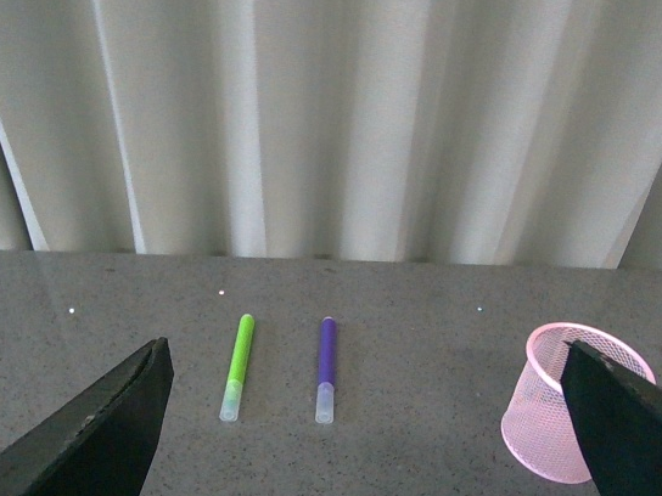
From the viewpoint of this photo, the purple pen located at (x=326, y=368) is 0.470 metres away.
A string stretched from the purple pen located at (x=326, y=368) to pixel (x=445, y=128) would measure 0.330 metres.
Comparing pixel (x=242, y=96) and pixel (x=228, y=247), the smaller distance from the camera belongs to pixel (x=242, y=96).
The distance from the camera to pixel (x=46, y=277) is 0.586 metres.
